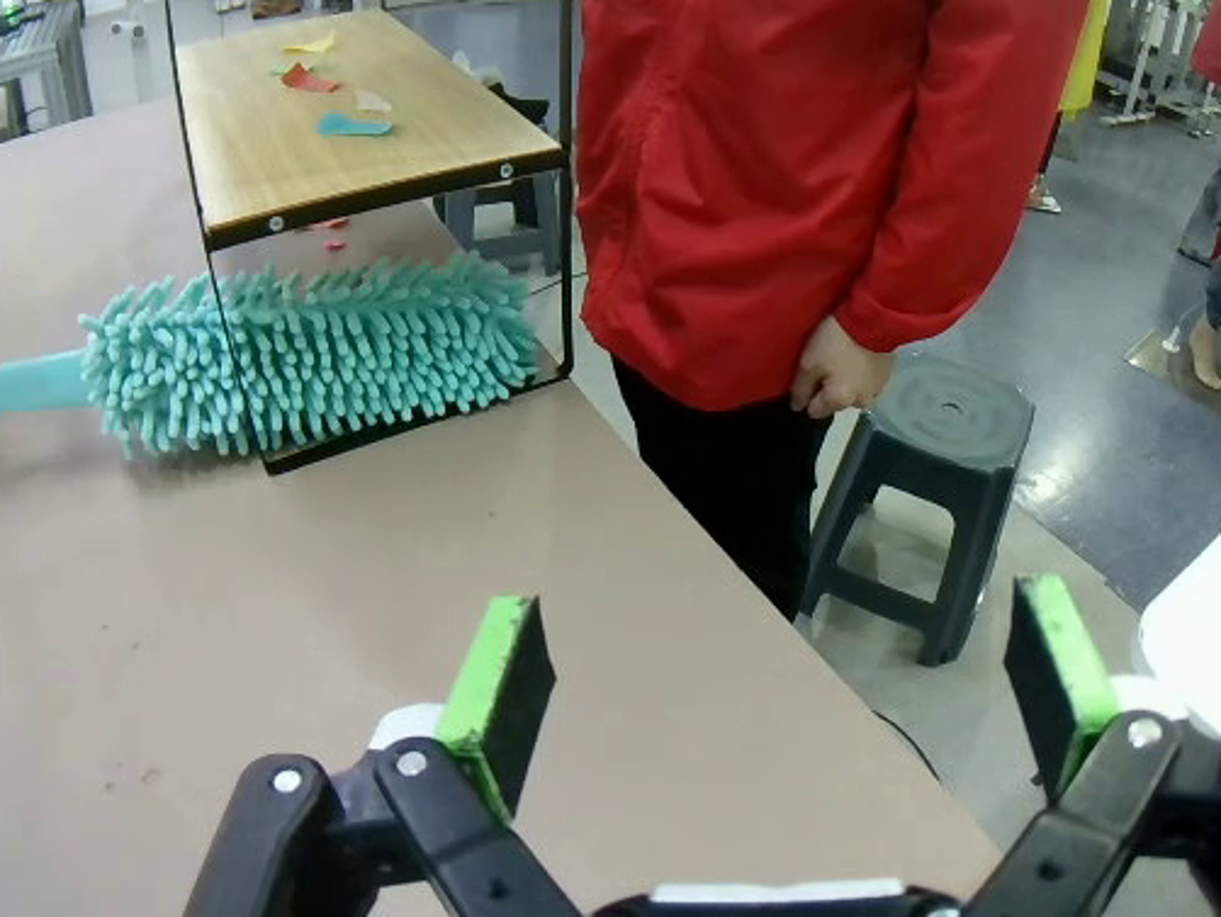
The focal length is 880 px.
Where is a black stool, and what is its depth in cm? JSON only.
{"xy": [925, 482], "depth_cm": 126.6}
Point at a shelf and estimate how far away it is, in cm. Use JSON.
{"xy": [332, 152], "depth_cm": 45.2}
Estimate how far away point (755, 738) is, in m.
0.371
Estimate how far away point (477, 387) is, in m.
0.530
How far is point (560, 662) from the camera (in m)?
0.394
